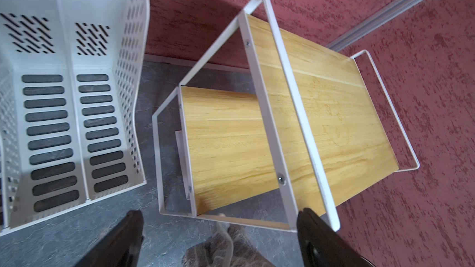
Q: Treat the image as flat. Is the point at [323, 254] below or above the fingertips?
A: Below
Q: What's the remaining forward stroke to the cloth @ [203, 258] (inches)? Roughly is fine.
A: 3 in
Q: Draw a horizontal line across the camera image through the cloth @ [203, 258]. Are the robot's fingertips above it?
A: Yes
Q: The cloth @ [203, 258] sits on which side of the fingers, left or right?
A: Left
